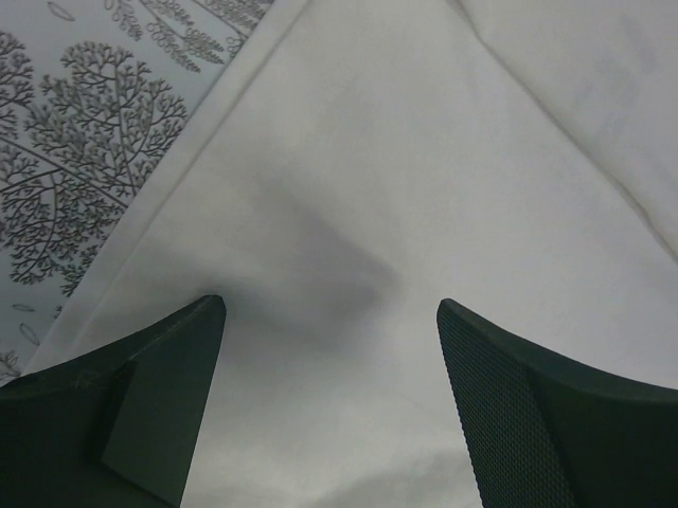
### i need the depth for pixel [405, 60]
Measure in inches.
5.7 inches.

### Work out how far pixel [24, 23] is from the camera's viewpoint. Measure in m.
0.112 metres.

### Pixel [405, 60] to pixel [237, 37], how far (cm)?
5.8 centimetres.

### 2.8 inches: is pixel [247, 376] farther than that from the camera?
Yes.

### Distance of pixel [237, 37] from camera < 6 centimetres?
No.

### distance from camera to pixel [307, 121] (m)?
0.142 metres.

